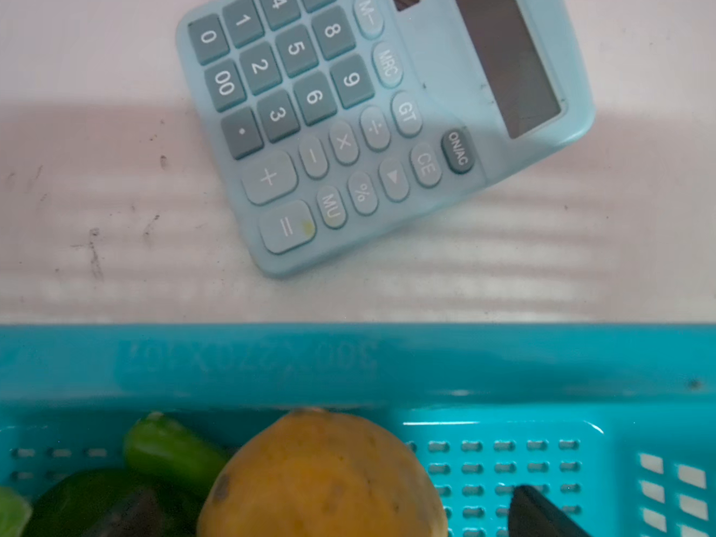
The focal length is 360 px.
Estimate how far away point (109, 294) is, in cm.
16.2
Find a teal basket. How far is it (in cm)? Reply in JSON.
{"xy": [680, 433], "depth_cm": 14.1}
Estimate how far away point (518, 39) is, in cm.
14.1
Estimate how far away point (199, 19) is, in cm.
16.0
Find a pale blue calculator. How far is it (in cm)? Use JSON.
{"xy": [377, 98], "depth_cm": 15.3}
